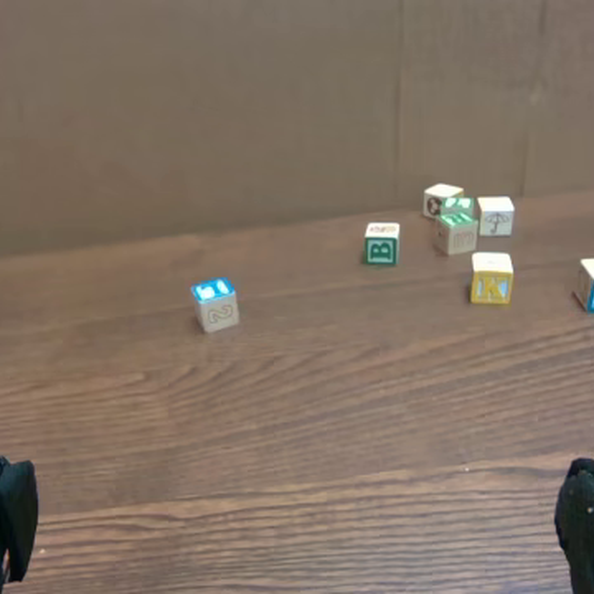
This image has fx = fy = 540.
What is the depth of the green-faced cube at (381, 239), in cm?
51.4
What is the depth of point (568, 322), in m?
0.403
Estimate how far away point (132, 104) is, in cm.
57.4
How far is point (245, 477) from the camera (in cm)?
30.8
